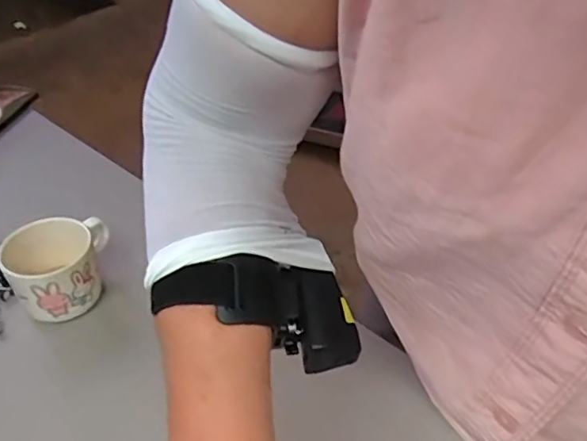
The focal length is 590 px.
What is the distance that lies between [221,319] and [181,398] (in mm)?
40

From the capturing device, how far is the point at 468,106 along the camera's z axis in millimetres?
196

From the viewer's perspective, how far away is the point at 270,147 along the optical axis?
323 millimetres

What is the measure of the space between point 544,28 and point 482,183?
5.5cm

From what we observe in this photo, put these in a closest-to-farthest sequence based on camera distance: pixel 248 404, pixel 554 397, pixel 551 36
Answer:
1. pixel 551 36
2. pixel 554 397
3. pixel 248 404

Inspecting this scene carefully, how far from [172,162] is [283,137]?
2.40 inches

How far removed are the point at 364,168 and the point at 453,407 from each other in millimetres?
146

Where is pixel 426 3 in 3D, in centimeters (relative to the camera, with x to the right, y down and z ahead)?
(4.3, -7.1, 19.2)

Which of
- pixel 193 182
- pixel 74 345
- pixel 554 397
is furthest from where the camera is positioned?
pixel 74 345

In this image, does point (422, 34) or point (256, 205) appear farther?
point (256, 205)

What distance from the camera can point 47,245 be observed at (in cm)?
54.1

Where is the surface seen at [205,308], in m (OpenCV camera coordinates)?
(-0.041, 0.041, 0.279)

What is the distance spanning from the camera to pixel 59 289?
490 mm

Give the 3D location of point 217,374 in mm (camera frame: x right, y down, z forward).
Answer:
(-34, 70, 268)

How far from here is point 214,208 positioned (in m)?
0.30

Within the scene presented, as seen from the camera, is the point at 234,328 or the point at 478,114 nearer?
the point at 478,114

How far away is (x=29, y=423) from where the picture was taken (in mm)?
440

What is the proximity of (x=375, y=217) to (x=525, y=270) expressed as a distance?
74 mm

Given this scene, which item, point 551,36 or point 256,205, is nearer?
point 551,36

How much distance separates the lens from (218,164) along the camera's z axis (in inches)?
12.11

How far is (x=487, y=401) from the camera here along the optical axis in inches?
11.09

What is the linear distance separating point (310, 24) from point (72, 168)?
1.794ft

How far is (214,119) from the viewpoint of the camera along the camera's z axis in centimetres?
30.4
